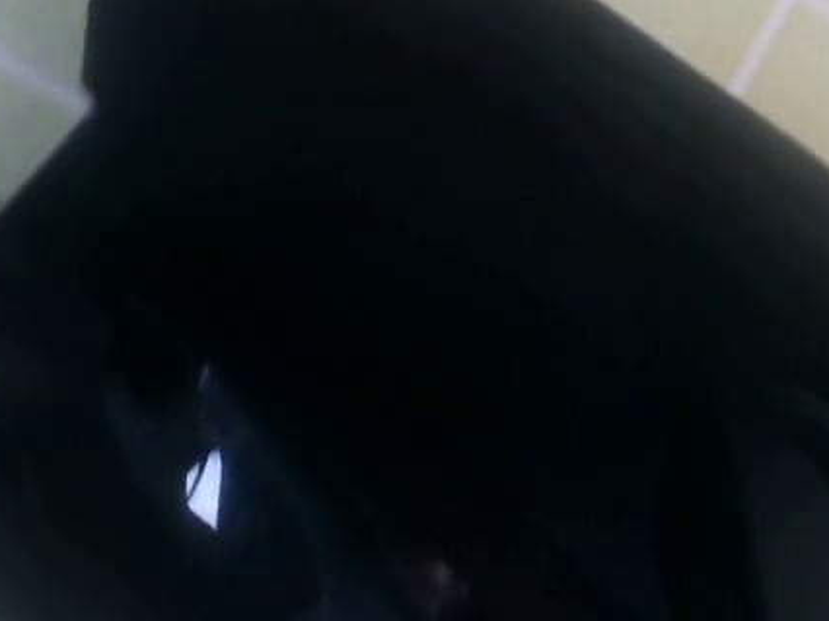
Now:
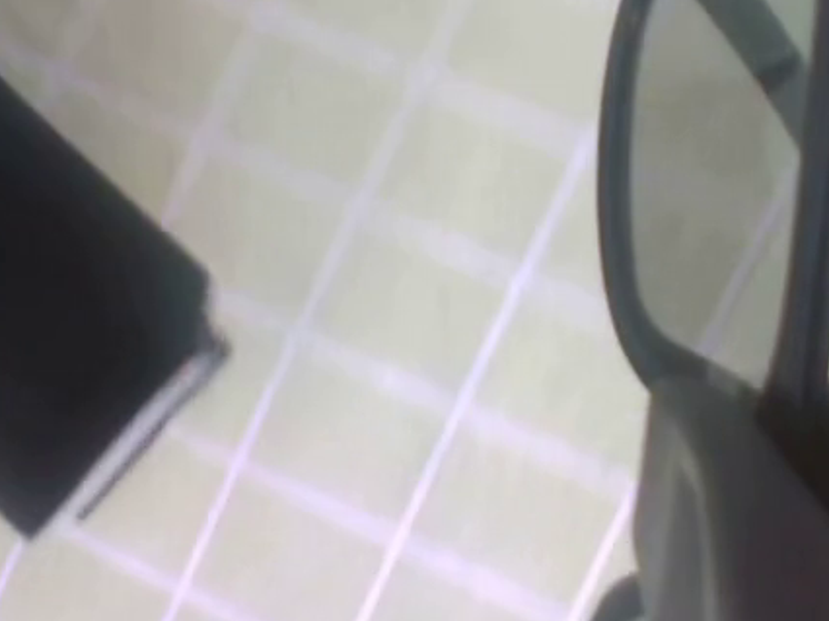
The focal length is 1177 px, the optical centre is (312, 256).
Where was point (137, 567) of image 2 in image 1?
out of view
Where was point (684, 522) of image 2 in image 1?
on the gripper
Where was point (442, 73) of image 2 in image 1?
out of view
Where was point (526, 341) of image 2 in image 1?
out of view
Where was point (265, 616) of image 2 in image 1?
out of view
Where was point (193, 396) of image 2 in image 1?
out of view
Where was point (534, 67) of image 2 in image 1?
out of view
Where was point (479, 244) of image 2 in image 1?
out of view
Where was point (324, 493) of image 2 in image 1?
out of view
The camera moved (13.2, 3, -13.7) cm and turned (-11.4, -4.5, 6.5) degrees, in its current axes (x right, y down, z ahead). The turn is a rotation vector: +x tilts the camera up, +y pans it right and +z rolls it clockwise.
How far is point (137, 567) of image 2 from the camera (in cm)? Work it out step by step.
Match in image 1: out of view, so can't triangulate
Depth: about 32.4 cm
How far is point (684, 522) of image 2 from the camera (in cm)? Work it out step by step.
Match in image 1: it moves with the camera, so can't triangulate
Depth: about 11.1 cm
